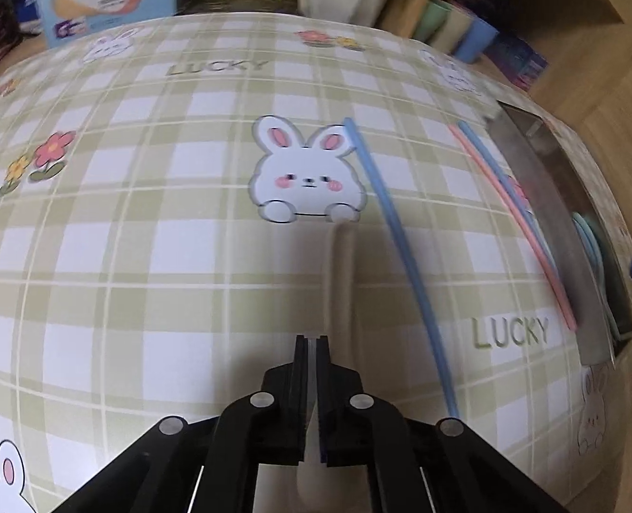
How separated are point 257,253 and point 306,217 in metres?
0.04

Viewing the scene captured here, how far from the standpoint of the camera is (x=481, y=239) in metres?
0.19

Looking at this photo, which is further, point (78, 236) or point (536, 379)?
point (536, 379)

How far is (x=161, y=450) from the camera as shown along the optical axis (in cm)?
5.2

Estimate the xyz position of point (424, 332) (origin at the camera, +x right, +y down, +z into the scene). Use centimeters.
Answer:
(6.1, 4.2, 15.2)

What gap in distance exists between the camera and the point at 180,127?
178mm

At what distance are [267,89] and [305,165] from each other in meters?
0.09

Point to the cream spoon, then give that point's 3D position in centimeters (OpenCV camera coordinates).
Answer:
(341,280), at (1.3, 1.3, 15.4)

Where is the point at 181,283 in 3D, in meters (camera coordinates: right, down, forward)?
(-0.067, 0.013, 0.135)

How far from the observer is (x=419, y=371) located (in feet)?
0.47

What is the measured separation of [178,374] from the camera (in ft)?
0.38

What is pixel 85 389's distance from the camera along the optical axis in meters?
0.10

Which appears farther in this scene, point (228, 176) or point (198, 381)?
point (228, 176)

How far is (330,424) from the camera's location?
0.228 feet

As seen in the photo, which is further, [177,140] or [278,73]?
[278,73]

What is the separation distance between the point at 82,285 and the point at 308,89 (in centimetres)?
22.4

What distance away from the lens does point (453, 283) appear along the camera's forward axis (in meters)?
0.17

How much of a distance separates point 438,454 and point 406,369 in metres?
0.09
